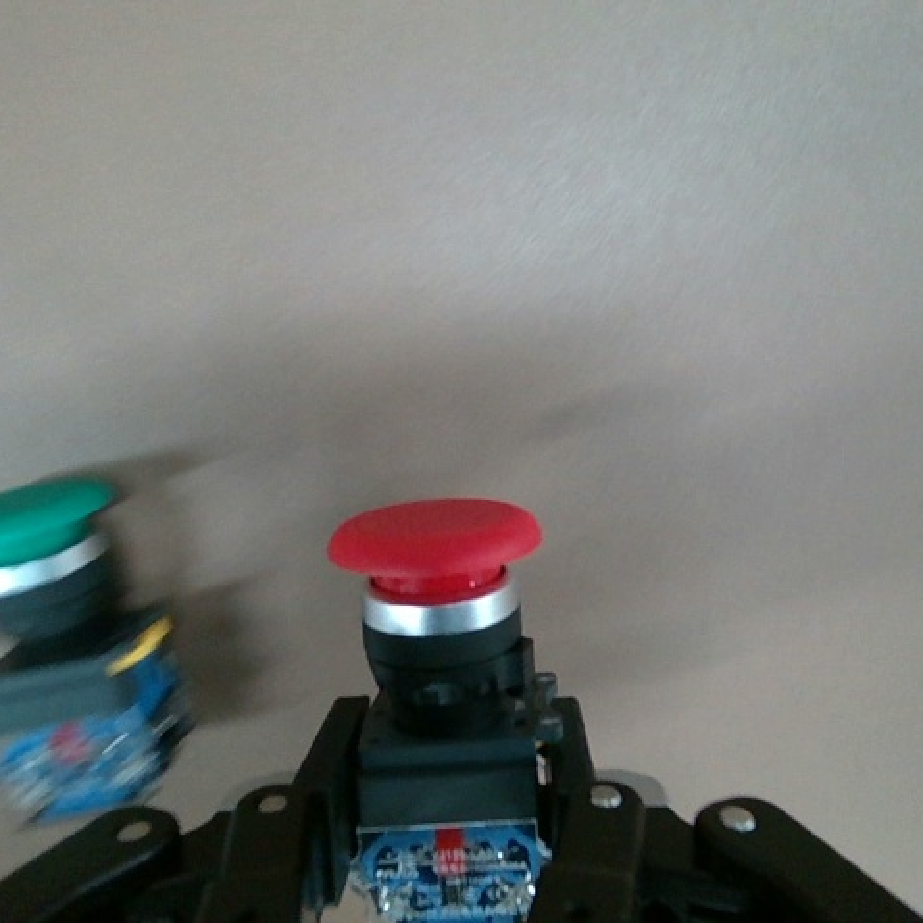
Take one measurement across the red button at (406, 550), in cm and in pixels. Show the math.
Real size ≈ 3.8 cm
Edge pixels: (327, 550), (531, 550)
Size in pixels = 531 - 327 = 204 px
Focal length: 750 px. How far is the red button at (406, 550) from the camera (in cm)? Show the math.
Distance from the camera = focal length × real size / size in pixels = 750 × 3.8 / 204 = 14.0 cm
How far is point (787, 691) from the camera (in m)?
0.21
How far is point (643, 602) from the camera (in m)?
0.21
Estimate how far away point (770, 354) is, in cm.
19.4
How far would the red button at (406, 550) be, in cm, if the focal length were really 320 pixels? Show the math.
Distance from the camera = focal length × real size / size in pixels = 320 × 3.8 / 204 = 6.0 cm
